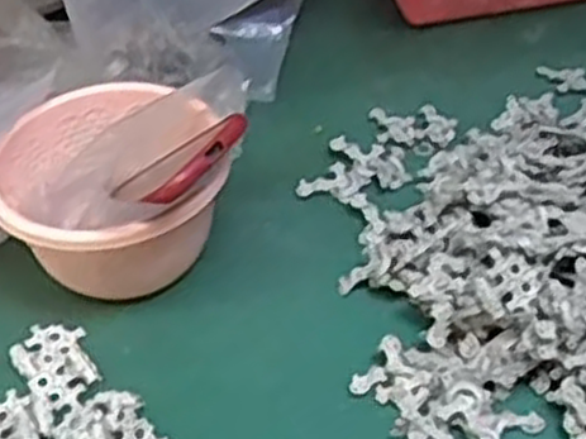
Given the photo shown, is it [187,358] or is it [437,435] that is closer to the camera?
[437,435]

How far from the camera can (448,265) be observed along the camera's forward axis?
613 mm

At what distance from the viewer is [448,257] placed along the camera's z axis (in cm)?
61.9

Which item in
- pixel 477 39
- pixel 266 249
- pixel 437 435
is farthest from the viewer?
pixel 477 39

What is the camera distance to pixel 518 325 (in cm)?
56.3

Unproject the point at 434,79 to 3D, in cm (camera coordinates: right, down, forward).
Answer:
(12.0, -11.9, 81.6)

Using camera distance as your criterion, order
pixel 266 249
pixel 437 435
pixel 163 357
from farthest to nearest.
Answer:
pixel 266 249, pixel 163 357, pixel 437 435

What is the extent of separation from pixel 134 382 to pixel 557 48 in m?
0.465

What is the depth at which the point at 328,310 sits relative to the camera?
0.632 metres

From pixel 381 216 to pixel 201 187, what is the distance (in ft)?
0.476

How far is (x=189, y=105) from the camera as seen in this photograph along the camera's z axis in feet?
2.128

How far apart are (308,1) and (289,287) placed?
1.139 ft

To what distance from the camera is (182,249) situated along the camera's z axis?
643mm

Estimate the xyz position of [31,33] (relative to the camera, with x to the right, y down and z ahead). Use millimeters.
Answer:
(-216, -154, 816)

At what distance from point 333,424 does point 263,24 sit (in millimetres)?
435

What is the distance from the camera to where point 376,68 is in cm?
83.6

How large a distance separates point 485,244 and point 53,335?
10.79 inches

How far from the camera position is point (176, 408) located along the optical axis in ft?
1.899

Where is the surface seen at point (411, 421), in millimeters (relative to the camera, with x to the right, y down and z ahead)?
(67, 114, 553)

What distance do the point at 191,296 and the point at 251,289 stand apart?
0.039m

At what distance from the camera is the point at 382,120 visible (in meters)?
0.768

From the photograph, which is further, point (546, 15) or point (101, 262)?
point (546, 15)
